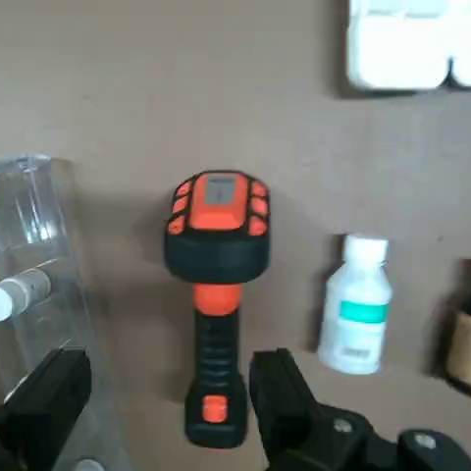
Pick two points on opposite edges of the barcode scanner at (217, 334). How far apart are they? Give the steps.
Physical size ≈ 19.7 cm
Endpoints: (217, 171), (217, 447)
Size in the image = 447 − 171 = 276 px
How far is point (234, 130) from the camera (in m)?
0.298
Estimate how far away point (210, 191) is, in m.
0.262
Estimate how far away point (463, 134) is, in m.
0.280
